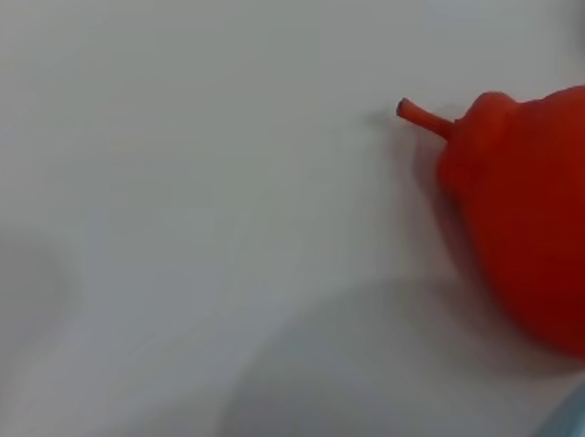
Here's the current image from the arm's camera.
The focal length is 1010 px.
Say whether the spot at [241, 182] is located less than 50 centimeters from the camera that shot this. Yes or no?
Yes

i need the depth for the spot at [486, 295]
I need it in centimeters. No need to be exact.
~32 centimeters

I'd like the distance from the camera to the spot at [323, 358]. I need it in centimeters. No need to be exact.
~29 centimeters

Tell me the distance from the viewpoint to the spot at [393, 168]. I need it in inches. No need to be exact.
~13 inches

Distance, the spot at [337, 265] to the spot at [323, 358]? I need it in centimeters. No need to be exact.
~3 centimeters

